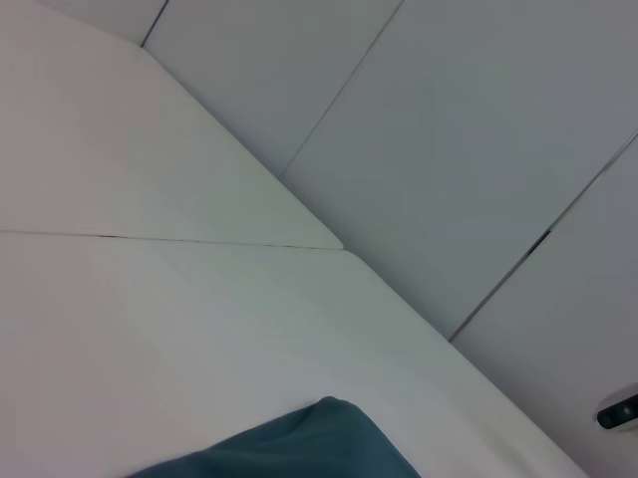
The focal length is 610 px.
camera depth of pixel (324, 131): 0.992 m
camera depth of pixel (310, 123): 1.005 m
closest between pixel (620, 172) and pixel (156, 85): pixel (620, 172)
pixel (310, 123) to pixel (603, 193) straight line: 0.456 m
